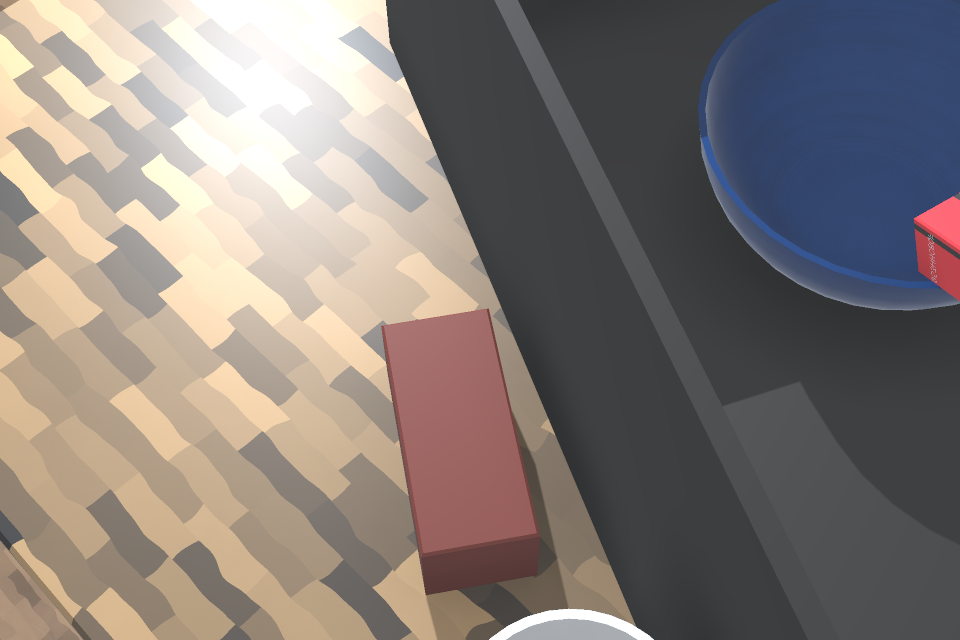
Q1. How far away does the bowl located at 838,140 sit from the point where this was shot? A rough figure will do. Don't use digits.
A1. Sixty-one centimetres

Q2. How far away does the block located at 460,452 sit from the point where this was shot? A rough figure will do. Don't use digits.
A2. Forty-nine centimetres

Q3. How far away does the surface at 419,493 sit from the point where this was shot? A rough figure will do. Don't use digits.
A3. Forty-eight centimetres

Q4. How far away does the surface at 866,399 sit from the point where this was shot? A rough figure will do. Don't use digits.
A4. Fifty-four centimetres

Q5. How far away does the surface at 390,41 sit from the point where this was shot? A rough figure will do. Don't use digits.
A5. Sixty-five centimetres

